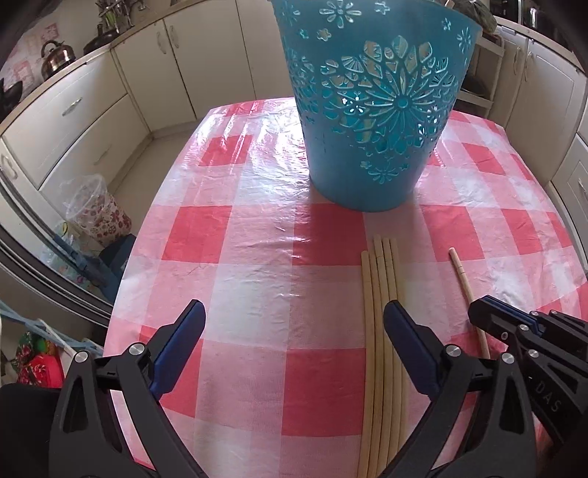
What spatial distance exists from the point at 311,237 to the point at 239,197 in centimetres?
7.6

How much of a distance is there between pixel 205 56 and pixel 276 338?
3.928ft

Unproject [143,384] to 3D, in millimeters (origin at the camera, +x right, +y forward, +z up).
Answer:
(-46, 48, -45)

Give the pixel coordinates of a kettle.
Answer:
[55,55]

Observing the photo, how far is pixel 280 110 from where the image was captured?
0.280 meters

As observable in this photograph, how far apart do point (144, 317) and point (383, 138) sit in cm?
20.4

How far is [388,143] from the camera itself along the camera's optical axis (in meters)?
0.115

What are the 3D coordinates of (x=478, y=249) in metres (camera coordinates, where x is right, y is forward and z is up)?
(0.160, 0.146, -0.009)

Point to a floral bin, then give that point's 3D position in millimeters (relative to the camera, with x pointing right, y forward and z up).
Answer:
[99,213], at (-702, 599, 92)

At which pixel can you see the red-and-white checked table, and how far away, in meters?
[257,235], 0.173 meters

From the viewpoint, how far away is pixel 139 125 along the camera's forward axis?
1.024 metres

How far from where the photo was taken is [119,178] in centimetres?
96.1

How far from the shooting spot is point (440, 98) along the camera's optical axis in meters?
0.085

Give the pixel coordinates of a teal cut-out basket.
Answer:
(375, 107)

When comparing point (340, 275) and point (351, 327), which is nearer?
point (351, 327)

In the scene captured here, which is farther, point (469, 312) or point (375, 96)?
point (469, 312)

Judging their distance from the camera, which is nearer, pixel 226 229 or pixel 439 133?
pixel 439 133

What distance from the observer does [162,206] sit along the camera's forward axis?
196 millimetres

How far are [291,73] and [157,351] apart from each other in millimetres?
163

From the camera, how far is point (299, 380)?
114mm

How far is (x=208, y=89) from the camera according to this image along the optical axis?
0.926m
